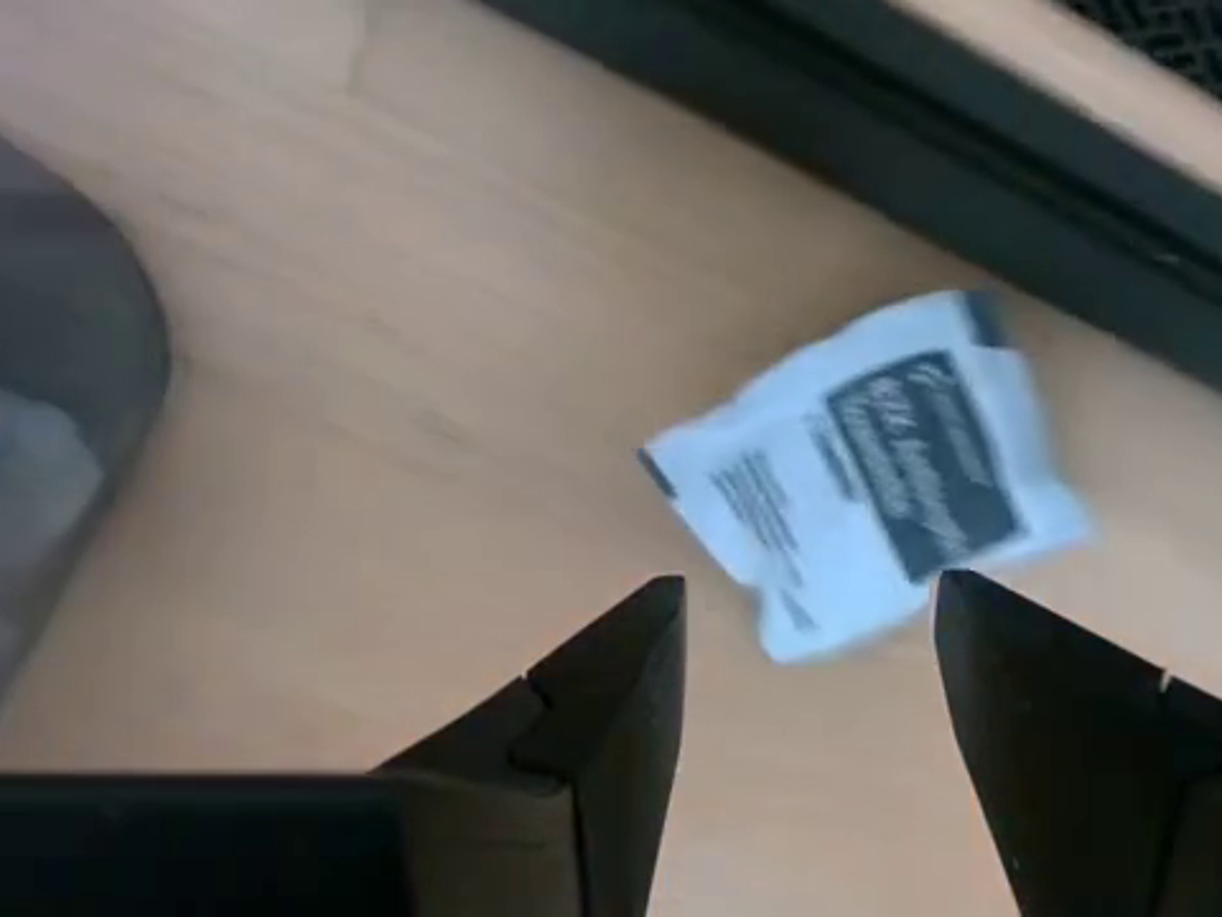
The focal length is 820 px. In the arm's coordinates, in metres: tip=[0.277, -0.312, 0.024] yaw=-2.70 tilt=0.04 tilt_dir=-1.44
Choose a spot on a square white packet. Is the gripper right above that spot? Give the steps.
Square white packet: pixel (864, 480)
Spot straight below the gripper: (798, 544)
Offset right in the picture ≈ 0.009 m
Offset up in the picture ≈ 0.010 m
Picture right, in the arm's axes = (cos(yaw), sin(yaw)) = (cos(-2.70), sin(-2.70)) = (-0.904, -0.427)
Picture up, in the arm's axes = (-sin(yaw), cos(yaw)) = (0.427, -0.904)
Move = offset right × picture right + offset up × picture up = 0.009 × (-0.904, -0.427) + 0.010 × (0.427, -0.904) = (-0.004, -0.013) m
Target = tip + move = (0.277, -0.312) + (-0.004, -0.013) = (0.273, -0.325) m
Distance to move = √((-0.004)² + (-0.013)²) = 0.014 m
Lined up (within 0.02 m)? 0.014 < 0.02, so yes
